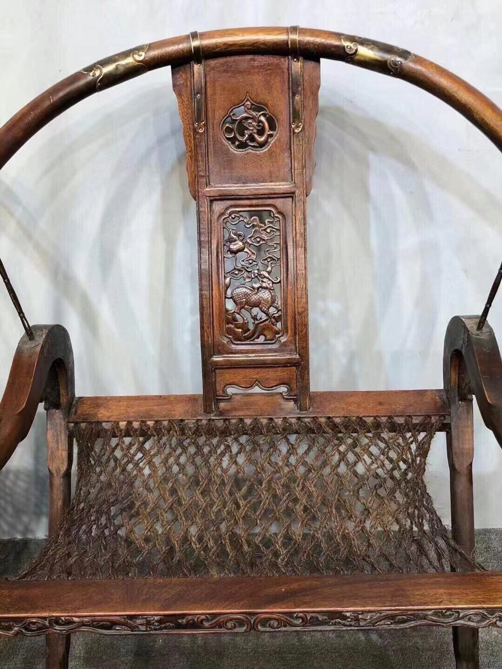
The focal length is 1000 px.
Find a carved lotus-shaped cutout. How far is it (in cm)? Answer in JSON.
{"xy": [249, 126], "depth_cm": 141.7}
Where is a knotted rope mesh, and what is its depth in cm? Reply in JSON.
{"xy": [249, 500], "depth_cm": 142.1}
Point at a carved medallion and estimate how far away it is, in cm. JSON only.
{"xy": [252, 274], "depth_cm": 144.6}
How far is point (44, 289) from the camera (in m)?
1.71
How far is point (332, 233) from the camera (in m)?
1.68
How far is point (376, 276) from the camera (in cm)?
170.0
